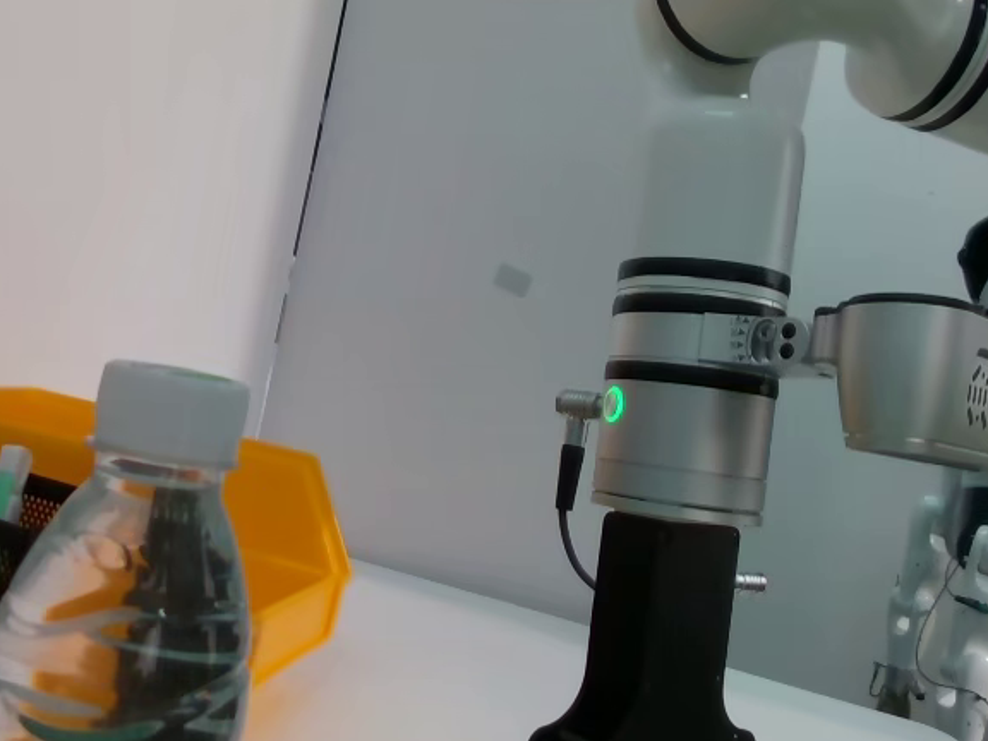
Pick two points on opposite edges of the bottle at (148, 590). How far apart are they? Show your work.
Physical size ≈ 4.9 cm
Endpoints: (16, 572), (247, 605)
Size in the image = √((247 − 16)² + (605 − 572)²) = 233 px
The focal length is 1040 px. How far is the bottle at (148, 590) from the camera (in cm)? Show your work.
Distance = focal length × physical size / size in the image = 1040 × 4.9 / 233 = 21.9 cm
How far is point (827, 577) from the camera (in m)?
2.585
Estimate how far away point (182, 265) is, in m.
0.785
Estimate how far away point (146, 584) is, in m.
0.214
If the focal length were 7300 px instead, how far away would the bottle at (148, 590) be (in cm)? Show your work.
Distance = focal length × physical size / size in the image = 7300 × 4.9 / 233 = 153.5 cm
